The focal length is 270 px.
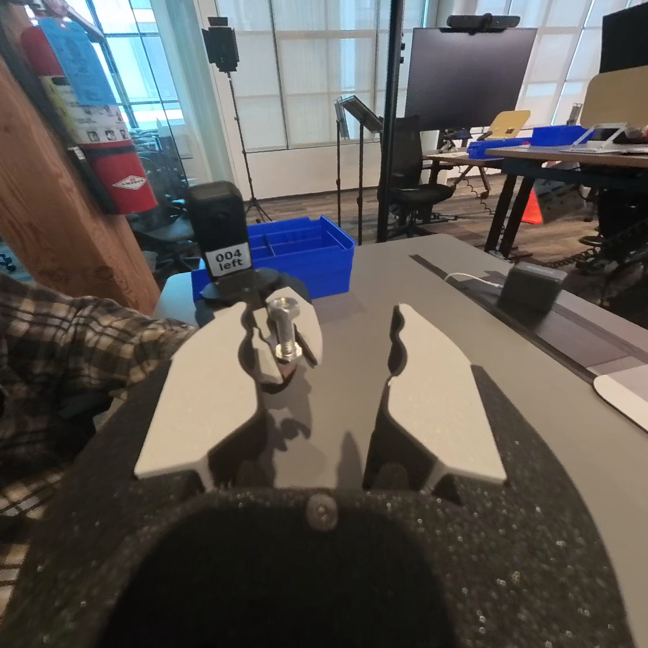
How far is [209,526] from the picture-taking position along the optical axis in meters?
0.05

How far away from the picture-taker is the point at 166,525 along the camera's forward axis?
0.05 m

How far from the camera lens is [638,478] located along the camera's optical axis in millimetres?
245

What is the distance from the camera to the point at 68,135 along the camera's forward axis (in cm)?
52.2

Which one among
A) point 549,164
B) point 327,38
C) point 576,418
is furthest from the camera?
point 327,38

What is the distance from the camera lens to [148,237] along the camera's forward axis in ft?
6.76

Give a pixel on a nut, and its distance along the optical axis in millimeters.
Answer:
[286, 352], 170 millimeters

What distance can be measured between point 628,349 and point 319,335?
0.47 metres

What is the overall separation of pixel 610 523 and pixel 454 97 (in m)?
4.76

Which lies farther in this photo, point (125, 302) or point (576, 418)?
point (125, 302)

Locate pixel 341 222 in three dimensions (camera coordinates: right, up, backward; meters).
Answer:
(0.229, 1.331, -3.581)

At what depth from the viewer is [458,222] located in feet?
10.97

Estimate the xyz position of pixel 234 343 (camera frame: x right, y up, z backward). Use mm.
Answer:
(-32, -7, -97)

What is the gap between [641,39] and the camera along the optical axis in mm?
1196

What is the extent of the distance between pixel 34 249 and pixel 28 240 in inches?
0.80

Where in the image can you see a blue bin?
[301,252]

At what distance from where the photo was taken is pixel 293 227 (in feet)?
2.09

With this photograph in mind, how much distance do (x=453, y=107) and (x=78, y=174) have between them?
14.879 feet

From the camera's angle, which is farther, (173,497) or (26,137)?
(26,137)
